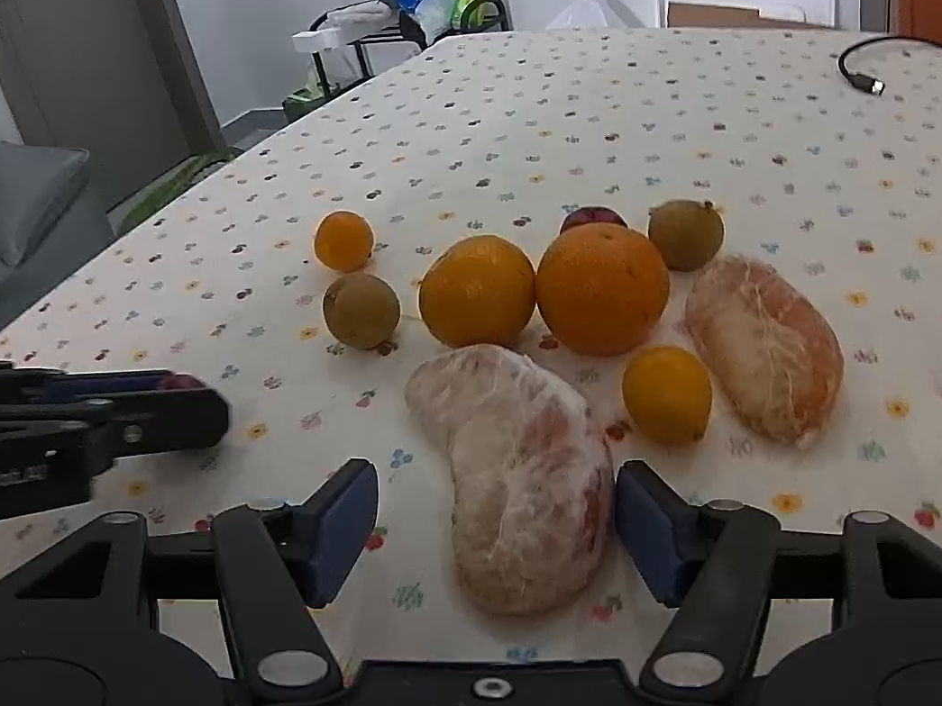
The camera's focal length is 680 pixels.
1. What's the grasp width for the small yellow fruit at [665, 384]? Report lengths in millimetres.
Roughly 24 mm.
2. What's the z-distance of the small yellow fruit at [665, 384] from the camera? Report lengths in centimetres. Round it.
The small yellow fruit at [665, 384] sits about 17 cm away.
